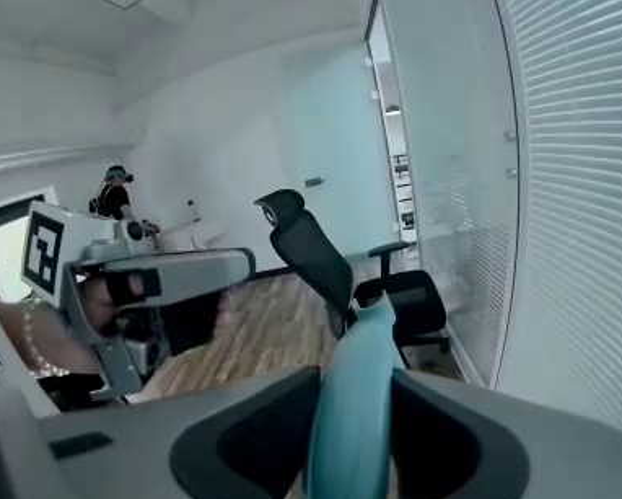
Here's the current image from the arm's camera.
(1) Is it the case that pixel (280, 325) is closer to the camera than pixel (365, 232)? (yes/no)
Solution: yes
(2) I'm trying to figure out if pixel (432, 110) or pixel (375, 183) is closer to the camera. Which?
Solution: pixel (432, 110)
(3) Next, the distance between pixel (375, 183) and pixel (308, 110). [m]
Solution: 1.05 meters
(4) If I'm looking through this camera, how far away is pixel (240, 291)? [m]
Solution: 2.95 meters
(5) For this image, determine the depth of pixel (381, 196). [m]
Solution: 2.54 meters
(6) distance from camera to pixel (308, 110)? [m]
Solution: 2.36 meters
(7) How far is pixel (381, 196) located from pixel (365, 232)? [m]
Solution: 0.44 meters
